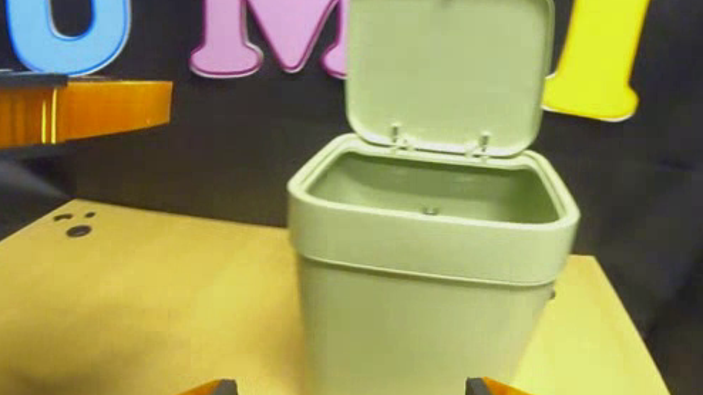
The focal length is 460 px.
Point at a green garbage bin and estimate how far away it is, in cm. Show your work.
Location: (460, 299)
Endpoints: (289, 208), (577, 208)
Span in pixels = 577 − 289 = 288 px
Physical span ≈ 19.7 cm
Distance from the camera = focal length × physical span ÷ span in pixels = 460 × 19.7 ÷ 288 = 31.5 cm
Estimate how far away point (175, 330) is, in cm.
55.2
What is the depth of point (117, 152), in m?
0.78
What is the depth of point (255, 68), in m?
0.64
